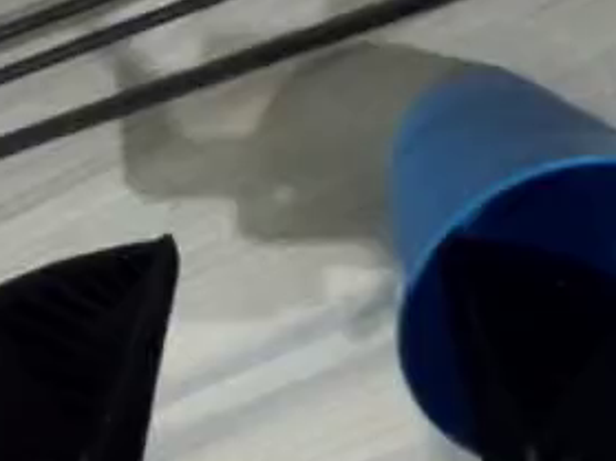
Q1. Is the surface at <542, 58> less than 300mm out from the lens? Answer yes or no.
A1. Yes

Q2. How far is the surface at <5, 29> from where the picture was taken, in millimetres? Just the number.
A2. 229

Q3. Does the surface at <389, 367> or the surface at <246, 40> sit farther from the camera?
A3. surface at <389, 367>

